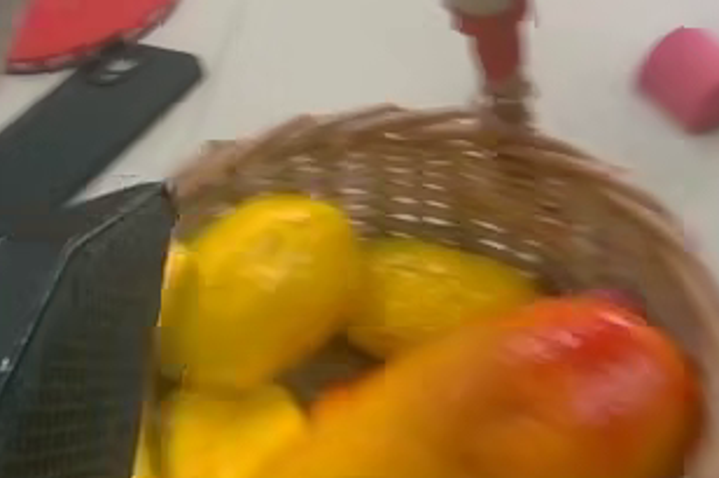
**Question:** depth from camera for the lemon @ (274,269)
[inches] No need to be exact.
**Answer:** 12 inches.

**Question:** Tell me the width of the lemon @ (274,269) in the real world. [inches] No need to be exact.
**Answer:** 2 inches.

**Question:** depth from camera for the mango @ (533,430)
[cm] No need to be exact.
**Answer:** 22 centimeters.

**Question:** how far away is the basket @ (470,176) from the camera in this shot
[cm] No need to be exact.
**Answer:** 32 centimeters.

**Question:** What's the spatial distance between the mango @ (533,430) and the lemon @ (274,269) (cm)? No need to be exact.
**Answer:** 11 centimeters.

